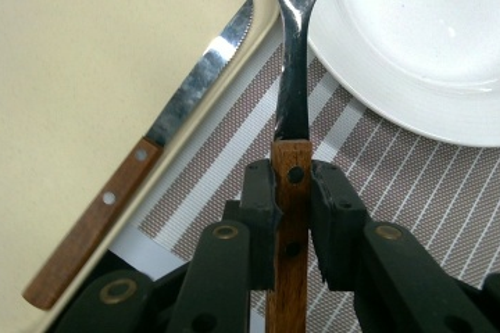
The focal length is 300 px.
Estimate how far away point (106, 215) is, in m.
0.15
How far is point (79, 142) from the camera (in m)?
0.17
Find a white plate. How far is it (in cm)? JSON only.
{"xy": [447, 64], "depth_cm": 18.6}
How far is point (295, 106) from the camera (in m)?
0.09
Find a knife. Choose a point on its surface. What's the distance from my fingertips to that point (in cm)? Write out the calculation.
Where the fingertips would meet: at (288, 189), depth ≈ 11.2 cm
Knife: at (53, 278), depth ≈ 14.9 cm
Forward = object depth - fingertip depth = 14.9 - 11.2 = 3.7 cm
Right of the fingertips ≈ -11.4 cm
Down from the fingertips ≈ 4.7 cm
Straight-line distance = sqrt(forward^2 + right^2 + down^2) = sqrt(3.7^2 + (-11.4)^2 + 4.7^2) = 12.9 cm
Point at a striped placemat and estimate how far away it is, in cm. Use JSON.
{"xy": [472, 197], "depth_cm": 18.4}
